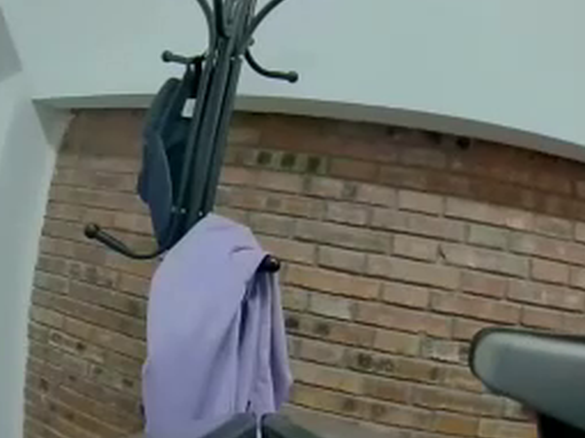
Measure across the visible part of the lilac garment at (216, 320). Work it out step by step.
Real size: about 16.6 cm
Opposite edges: (148, 329), (281, 313)
Apparent size = sqrt((281 - 148)^2 + (329 - 313)^2) = 134 px
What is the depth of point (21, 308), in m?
1.027
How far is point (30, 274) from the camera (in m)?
1.048
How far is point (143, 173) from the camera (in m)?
0.468
